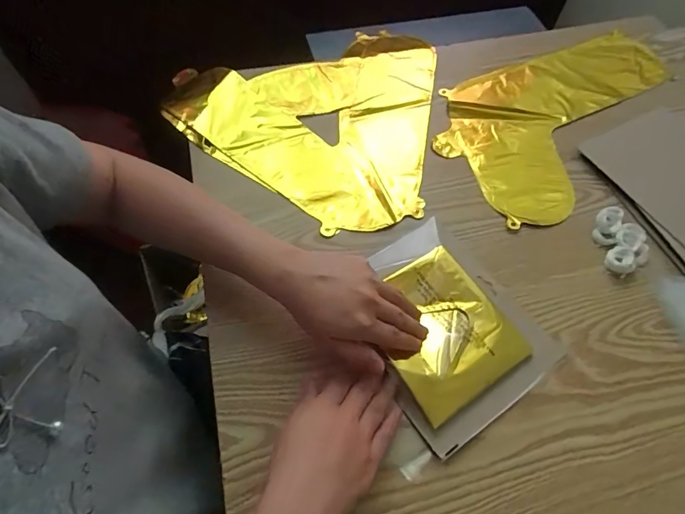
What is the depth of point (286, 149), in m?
0.56
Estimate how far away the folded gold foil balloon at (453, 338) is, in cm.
41.1
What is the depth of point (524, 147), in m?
0.57
